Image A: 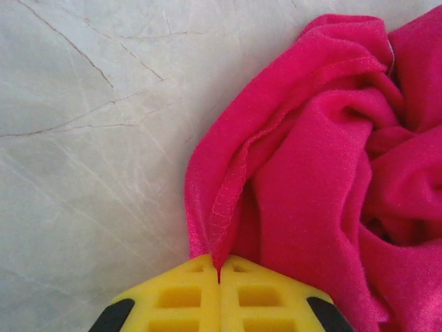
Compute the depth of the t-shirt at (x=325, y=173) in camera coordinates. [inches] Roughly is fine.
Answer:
3 in
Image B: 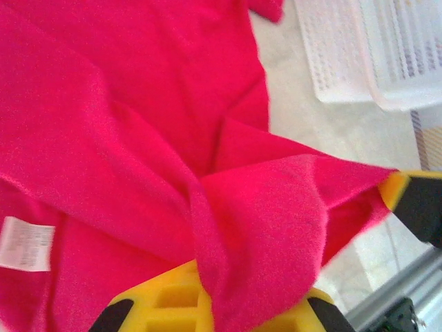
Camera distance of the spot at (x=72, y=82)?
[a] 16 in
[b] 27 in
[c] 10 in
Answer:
c
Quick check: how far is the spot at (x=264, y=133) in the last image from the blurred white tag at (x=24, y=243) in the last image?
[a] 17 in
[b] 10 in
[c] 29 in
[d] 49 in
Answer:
b
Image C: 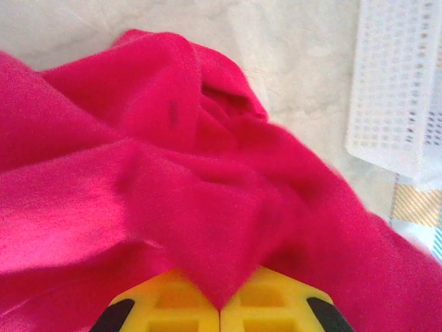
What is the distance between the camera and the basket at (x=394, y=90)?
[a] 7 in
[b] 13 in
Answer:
b
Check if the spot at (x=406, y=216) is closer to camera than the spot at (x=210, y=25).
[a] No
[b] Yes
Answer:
a
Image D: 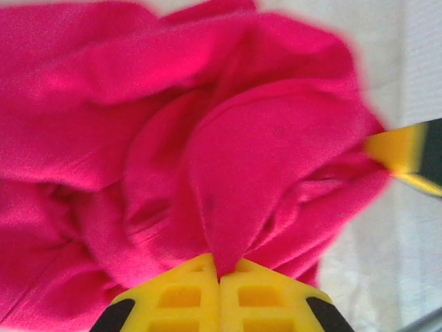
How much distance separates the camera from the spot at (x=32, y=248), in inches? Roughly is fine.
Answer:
6 in
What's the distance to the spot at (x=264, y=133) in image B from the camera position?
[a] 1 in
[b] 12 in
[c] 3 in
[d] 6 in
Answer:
b
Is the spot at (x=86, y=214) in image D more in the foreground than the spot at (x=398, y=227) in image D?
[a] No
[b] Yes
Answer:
b
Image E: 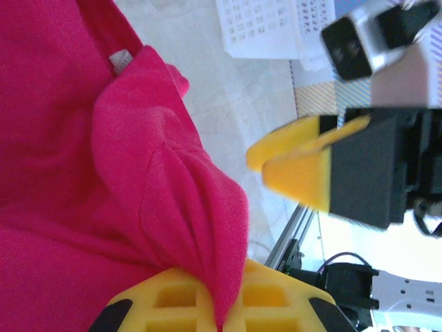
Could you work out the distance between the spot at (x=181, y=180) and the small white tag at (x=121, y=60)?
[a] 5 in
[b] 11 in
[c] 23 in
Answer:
a
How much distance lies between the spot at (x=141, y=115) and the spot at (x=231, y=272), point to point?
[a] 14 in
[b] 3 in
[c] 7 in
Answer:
b
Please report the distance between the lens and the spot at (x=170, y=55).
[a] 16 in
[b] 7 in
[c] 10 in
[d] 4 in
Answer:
c
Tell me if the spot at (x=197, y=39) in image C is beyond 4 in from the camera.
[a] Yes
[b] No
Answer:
a
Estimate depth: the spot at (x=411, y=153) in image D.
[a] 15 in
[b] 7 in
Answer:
b
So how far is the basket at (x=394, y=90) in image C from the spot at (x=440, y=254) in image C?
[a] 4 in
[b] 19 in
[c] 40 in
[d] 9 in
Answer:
b
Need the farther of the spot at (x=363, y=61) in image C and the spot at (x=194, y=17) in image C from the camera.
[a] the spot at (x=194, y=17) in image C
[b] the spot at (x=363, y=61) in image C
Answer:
b
